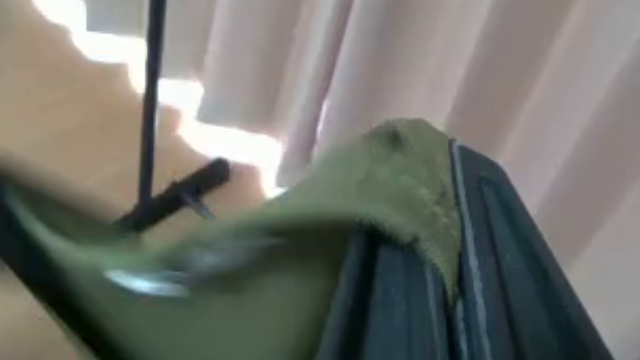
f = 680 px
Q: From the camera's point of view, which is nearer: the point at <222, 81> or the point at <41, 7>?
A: The point at <222, 81> is nearer the lens.
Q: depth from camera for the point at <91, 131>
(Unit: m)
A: Looks like 1.26 meters.
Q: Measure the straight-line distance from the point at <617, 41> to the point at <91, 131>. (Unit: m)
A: 0.89 meters
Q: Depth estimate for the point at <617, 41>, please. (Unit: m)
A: The point at <617, 41> sits about 0.79 meters away.
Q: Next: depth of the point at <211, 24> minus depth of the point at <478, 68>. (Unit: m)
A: Roughly 0.28 meters.
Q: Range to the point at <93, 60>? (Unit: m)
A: About 1.37 meters from the camera.
